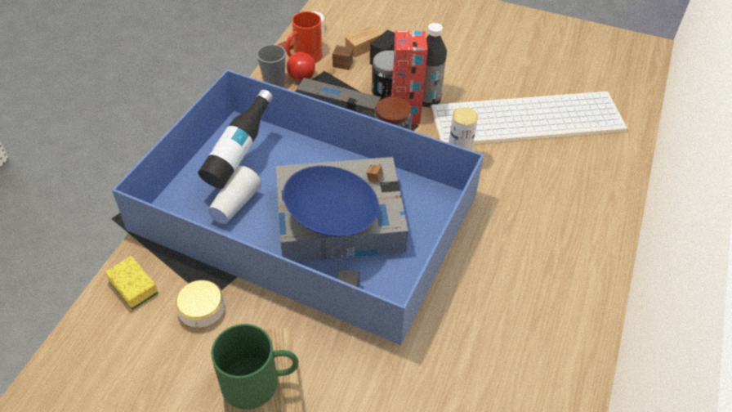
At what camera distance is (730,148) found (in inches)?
36.20

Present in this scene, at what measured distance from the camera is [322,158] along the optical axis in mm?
1586

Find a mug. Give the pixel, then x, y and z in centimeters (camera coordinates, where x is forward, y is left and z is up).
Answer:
(306, 35), at (174.0, 14.3, 41.0)

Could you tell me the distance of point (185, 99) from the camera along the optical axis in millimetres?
2765

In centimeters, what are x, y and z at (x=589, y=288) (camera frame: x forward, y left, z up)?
(137.9, -42.6, -15.8)

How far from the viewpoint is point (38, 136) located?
8.600 ft

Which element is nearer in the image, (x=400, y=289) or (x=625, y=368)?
(x=625, y=368)

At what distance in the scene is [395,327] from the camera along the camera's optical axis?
49.45 inches

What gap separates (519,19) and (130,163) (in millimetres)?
1421

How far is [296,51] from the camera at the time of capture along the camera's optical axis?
1.792m

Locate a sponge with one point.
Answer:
[131, 282]

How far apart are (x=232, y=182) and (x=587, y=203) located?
739mm

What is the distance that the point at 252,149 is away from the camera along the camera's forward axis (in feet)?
5.256

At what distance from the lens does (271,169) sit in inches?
61.51

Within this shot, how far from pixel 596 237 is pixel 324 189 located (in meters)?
0.558

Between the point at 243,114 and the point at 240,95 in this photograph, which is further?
the point at 240,95

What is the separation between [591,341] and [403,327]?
1.143 feet

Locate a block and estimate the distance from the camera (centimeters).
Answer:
(374, 173), 142.5 centimeters

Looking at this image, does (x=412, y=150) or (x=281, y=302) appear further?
(x=412, y=150)

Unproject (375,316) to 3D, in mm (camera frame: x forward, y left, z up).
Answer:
(1260, -16, -193)

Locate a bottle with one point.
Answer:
[434,66]
